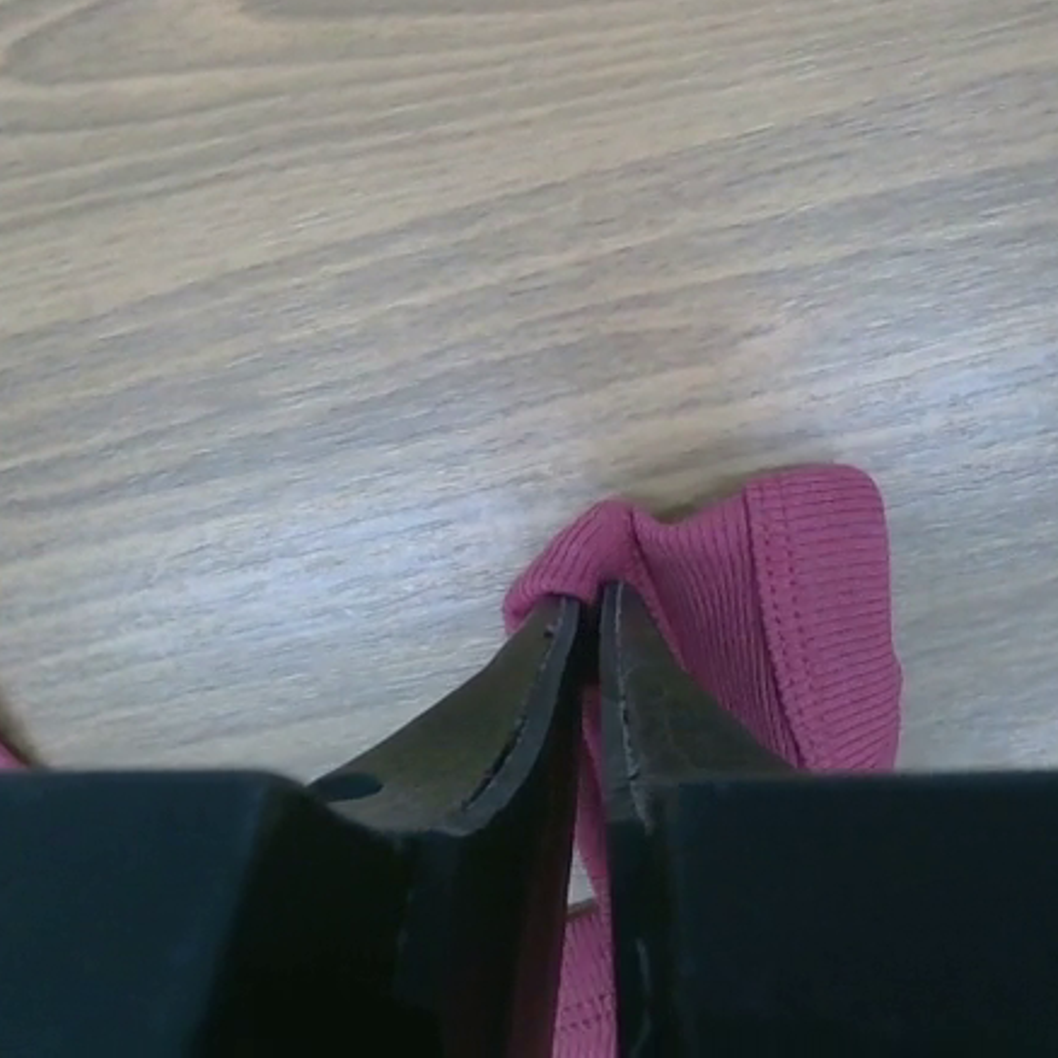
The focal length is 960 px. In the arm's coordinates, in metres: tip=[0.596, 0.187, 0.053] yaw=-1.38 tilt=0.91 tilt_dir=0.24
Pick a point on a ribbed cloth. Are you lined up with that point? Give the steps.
Ribbed cloth: at (762, 588)
Spot straight below the gripper: (599, 601)
Offset right in the picture ≈ 0.027 m
Offset up in the picture ≈ 0.003 m
Picture right, in the arm's axes = (cos(yaw), sin(yaw)) = (cos(-1.38), sin(-1.38)) = (0.190, -0.982)
Picture up, in the arm's axes = (-sin(yaw), cos(yaw)) = (0.982, 0.190)
Move = offset right × picture right + offset up × picture up = 0.027 × (0.190, -0.982) + 0.003 × (0.982, 0.190) = (0.008, -0.026) m
Target = tip + move = (0.596, 0.187) + (0.008, -0.026) = (0.604, 0.161) m
Distance to move = √(0.008² + (-0.026)²) = 0.027 m
Lined up (within 0.02 m)? 0.027 ≥ 0.02, so no
